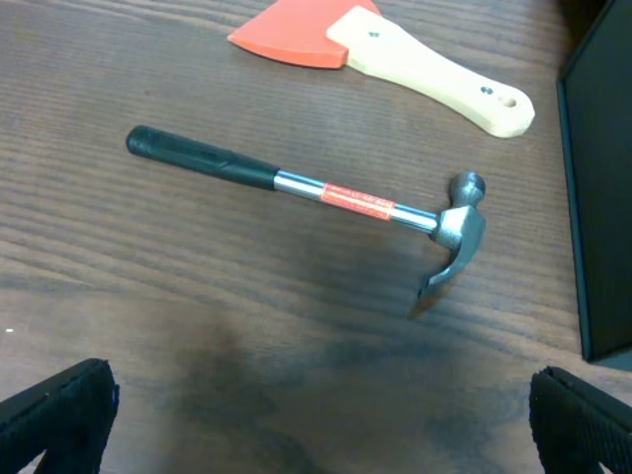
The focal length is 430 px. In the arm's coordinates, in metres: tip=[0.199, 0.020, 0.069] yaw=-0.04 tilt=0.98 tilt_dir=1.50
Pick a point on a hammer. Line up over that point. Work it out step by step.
Hammer: pixel (456, 228)
Going straight down, the gripper lands at: (314, 428)
Offset right in the picture ≈ 0.063 m
Offset up in the picture ≈ 0.083 m
Picture right, in the arm's axes = (cos(yaw), sin(yaw)) = (cos(-0.04), sin(-0.04)) = (0.999, -0.040)
Picture up, in the arm's axes = (-sin(yaw), cos(yaw)) = (0.040, 0.999)
Move = offset right × picture right + offset up × picture up = 0.063 × (0.999, -0.040) + 0.083 × (0.040, 0.999) = (0.066, 0.080) m
Target = tip + move = (0.199, 0.020) + (0.066, 0.080) = (0.265, 0.100) m
Distance to move = √(0.066² + 0.080²) = 0.104 m
Lined up before the move (within 0.02 m)? 0.104 ≥ 0.02, so no
